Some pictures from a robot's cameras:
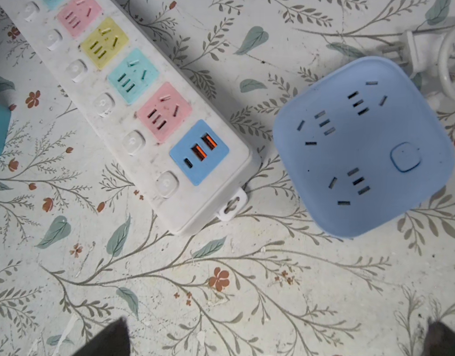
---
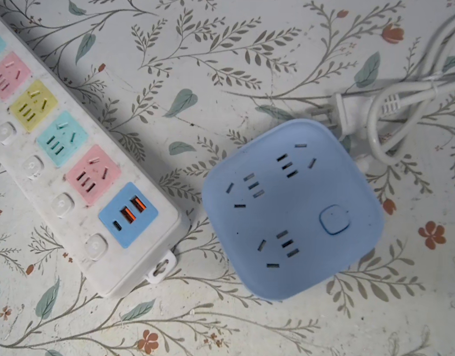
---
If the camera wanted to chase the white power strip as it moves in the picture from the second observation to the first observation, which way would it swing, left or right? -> Right
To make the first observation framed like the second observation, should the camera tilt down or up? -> Up
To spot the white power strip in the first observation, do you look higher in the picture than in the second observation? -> Yes
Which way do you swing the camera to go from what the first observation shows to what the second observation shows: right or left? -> Right
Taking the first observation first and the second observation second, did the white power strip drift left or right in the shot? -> Left
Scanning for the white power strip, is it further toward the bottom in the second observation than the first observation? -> Yes
